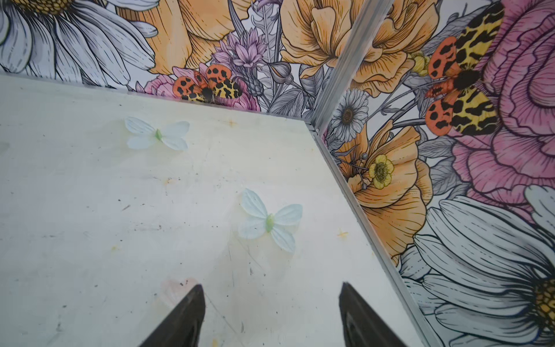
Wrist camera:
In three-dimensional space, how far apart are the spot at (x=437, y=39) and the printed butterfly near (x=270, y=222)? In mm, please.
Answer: My estimate is 379 millimetres.
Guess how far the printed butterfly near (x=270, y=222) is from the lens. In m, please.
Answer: Around 0.292 metres.
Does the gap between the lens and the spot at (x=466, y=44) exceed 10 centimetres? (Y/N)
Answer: Y
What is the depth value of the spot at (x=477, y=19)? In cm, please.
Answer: Somewhere near 26.7 centimetres.
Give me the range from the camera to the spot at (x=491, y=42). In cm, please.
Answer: Somewhere near 25.3 centimetres.
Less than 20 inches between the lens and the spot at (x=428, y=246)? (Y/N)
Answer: Y
